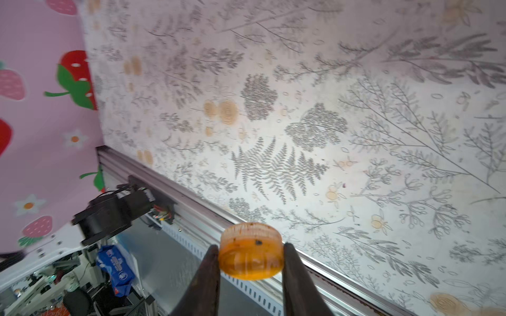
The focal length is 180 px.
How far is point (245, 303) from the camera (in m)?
0.394
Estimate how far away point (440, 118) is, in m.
0.167
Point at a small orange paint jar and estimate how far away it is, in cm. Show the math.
Location: (250, 256)
Opposite edges: (219, 251), (283, 251)
Apparent size = 283 - 219 = 64 px
Actual size ≈ 2.9 cm
Distance = focal length · actual size / apparent size = 180 · 2.9 / 64 = 8.2 cm
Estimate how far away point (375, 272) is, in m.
0.233
